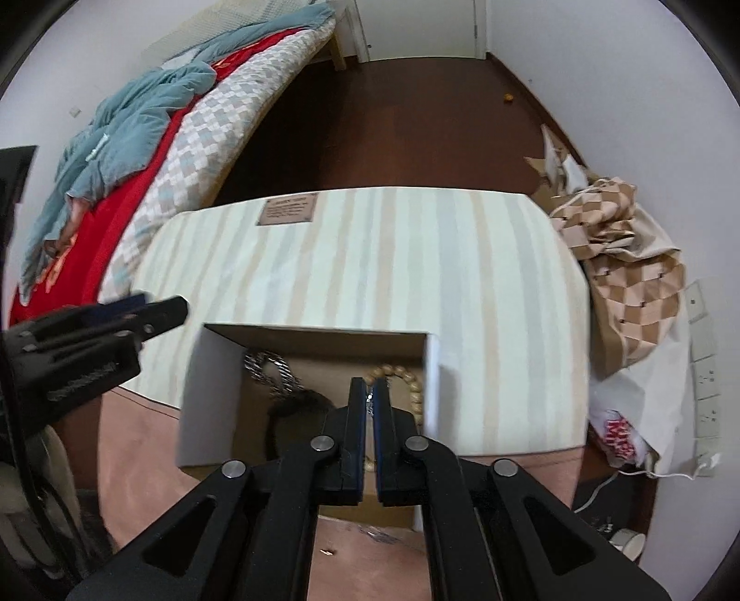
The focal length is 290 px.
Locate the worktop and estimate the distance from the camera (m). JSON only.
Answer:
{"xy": [370, 268], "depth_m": 0.275}

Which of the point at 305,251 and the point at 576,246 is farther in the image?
the point at 576,246

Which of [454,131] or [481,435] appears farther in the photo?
[454,131]

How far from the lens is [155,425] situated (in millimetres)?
252

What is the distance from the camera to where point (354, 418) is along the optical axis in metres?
0.094

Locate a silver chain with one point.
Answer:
(271, 370)

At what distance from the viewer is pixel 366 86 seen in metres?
1.295

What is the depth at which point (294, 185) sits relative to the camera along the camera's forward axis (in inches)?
39.76

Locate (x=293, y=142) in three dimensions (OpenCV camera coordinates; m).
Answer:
(-0.355, -0.816, 1.143)

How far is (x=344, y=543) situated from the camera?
0.184 metres

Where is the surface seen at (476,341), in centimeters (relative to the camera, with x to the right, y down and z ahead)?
(9.2, 2.3, 23.1)

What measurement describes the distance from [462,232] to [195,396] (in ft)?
0.942

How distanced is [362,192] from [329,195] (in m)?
0.041

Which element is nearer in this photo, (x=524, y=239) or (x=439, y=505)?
(x=439, y=505)

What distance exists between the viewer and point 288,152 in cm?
111.2

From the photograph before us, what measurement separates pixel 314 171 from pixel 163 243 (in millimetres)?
814

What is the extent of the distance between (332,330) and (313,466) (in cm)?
11.9

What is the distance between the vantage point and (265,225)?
0.324 meters

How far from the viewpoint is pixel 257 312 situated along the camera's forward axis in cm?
28.0

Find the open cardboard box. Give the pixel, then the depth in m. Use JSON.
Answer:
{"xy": [218, 370], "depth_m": 0.218}
